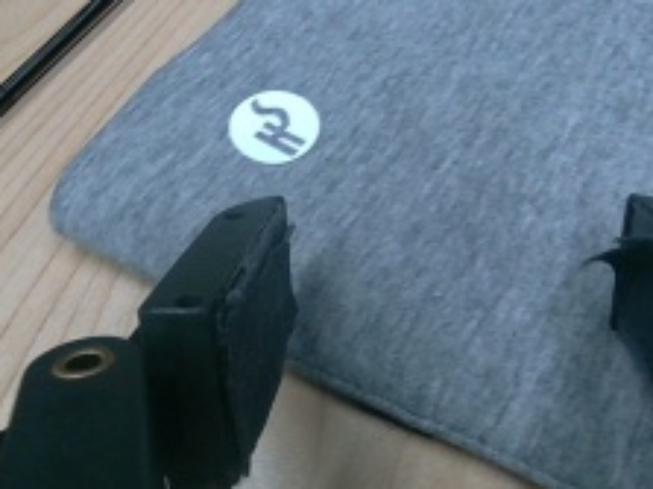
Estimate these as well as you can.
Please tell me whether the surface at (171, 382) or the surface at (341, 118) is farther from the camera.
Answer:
surface at (341, 118)
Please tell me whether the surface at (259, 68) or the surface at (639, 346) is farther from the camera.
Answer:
surface at (259, 68)
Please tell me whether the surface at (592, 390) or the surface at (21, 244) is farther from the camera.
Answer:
surface at (21, 244)
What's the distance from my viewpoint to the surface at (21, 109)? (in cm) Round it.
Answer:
15
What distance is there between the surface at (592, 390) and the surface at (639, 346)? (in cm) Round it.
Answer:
1
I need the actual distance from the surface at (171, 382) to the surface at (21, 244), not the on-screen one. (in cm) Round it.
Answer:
7
